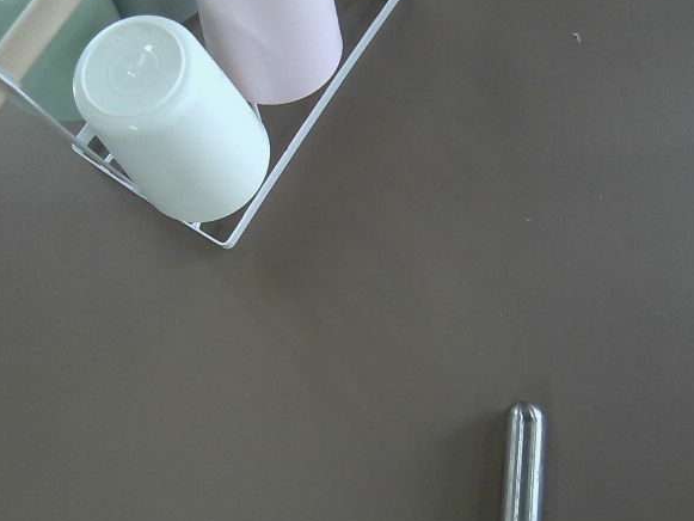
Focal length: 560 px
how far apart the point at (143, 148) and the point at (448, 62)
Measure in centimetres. ~25 centimetres.
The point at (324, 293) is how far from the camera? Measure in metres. ~0.37 metres.
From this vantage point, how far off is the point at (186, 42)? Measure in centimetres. ~23 centimetres.
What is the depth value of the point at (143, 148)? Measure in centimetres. ~23 centimetres.
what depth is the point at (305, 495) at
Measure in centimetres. ~35 centimetres.
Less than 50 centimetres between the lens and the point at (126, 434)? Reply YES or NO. YES.
